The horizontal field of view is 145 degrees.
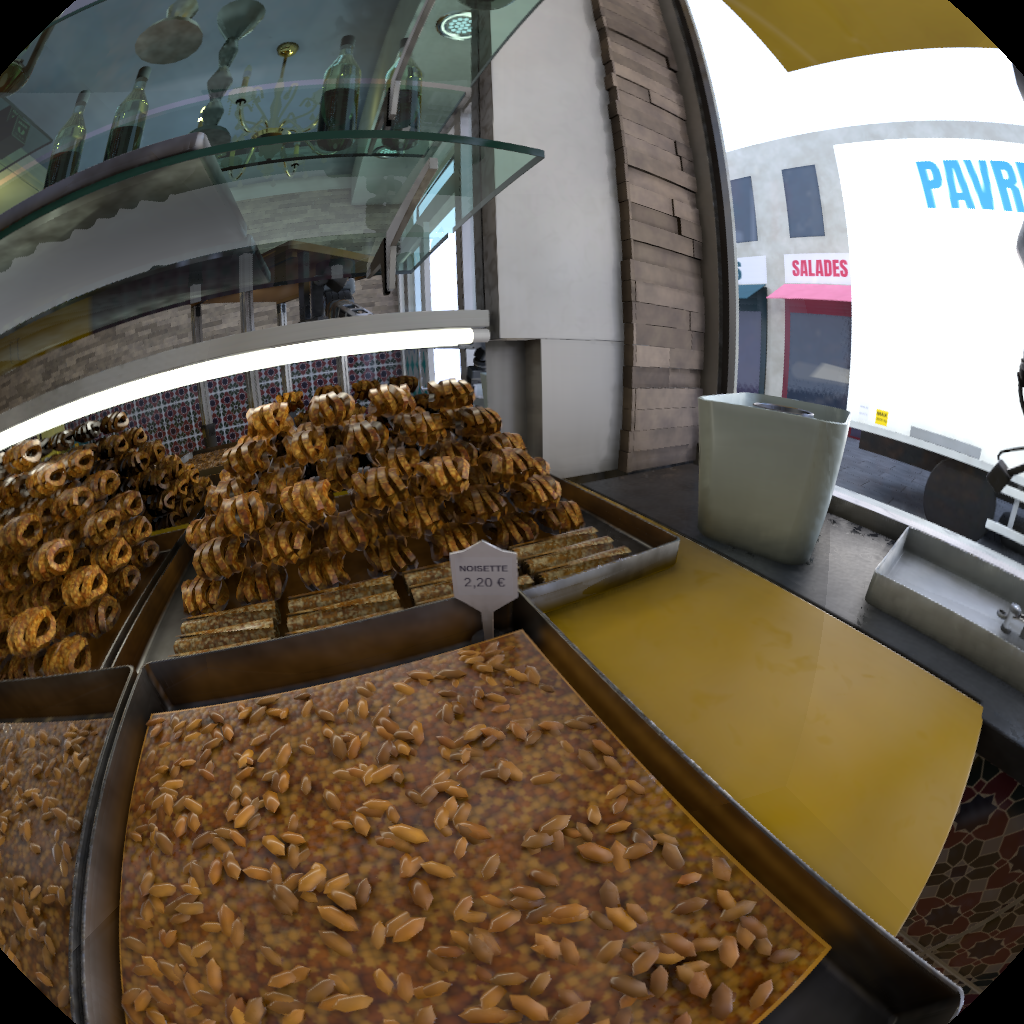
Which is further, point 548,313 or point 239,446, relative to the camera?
point 548,313

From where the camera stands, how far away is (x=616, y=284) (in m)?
0.568

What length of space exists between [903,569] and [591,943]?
50.4 cm

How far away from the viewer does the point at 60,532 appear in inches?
9.70

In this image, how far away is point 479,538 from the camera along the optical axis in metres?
0.454

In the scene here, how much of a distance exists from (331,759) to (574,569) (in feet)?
0.806

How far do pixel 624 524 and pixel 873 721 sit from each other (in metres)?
0.330

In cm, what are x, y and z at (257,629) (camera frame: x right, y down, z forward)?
(-19.8, 9.1, 26.3)

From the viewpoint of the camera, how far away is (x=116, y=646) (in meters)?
0.210

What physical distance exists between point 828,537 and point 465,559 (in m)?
0.472

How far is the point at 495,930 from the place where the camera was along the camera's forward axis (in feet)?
0.281

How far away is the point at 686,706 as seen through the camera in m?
0.219

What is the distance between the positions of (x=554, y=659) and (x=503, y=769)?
97 mm

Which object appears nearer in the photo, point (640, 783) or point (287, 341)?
point (640, 783)

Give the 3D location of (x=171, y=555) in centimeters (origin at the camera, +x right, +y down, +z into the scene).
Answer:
(-41.3, 5.3, 36.9)

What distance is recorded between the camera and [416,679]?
212 mm

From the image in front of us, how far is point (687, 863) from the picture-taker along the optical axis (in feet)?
0.341

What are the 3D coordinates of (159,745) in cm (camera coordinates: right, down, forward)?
(-19.6, 13.0, 13.7)

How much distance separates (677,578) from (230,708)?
1.229 ft

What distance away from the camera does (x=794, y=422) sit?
0.312 m

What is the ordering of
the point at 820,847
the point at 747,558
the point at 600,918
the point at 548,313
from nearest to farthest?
the point at 600,918
the point at 820,847
the point at 747,558
the point at 548,313

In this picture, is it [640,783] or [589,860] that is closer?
[589,860]

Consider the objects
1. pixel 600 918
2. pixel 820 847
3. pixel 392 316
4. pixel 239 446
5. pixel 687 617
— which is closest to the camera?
pixel 600 918
